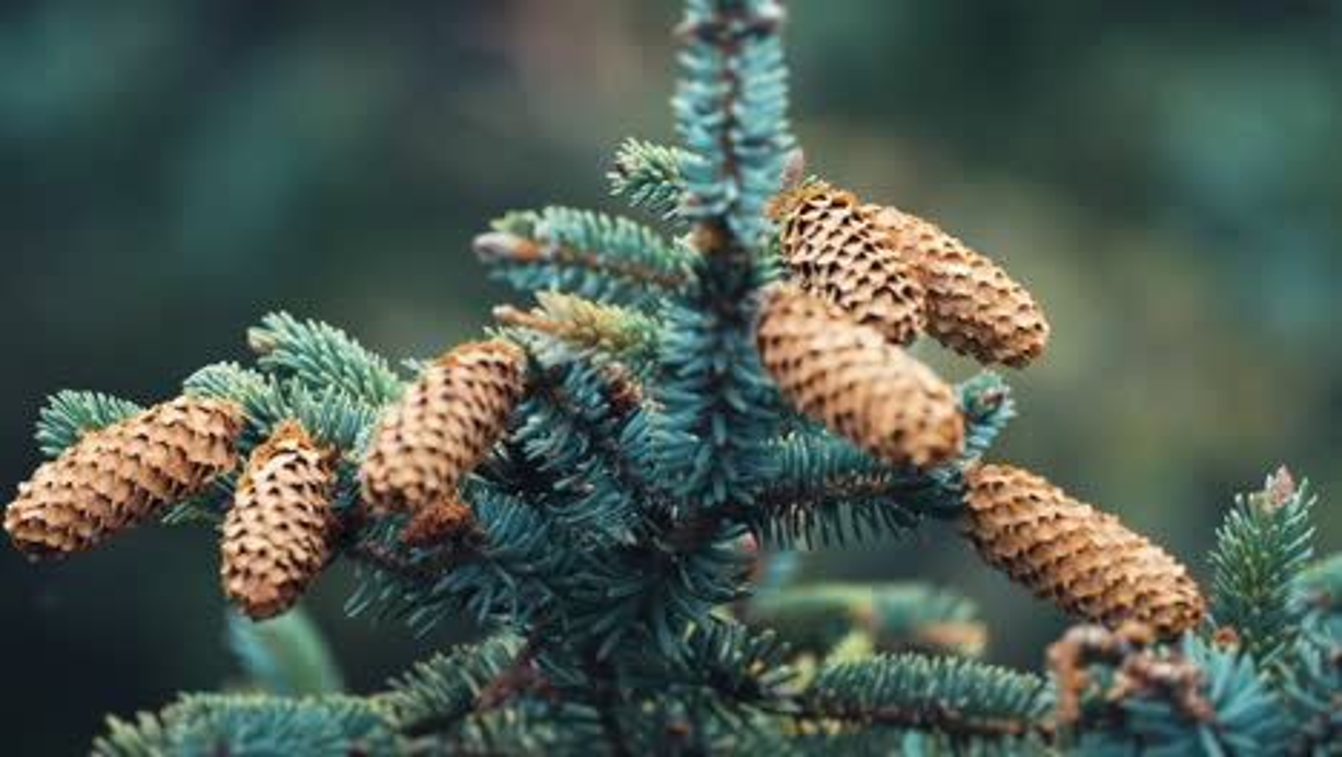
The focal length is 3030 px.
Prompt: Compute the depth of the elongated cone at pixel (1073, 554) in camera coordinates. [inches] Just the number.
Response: 34.1

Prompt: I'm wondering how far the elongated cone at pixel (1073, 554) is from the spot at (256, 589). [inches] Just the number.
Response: 9.1

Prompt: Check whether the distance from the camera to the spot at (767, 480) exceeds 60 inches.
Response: no

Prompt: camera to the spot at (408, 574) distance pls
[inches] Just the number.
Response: 34.5

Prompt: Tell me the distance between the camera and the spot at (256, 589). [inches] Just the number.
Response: 32.0

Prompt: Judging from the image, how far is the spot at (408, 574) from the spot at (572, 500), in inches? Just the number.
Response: 2.2

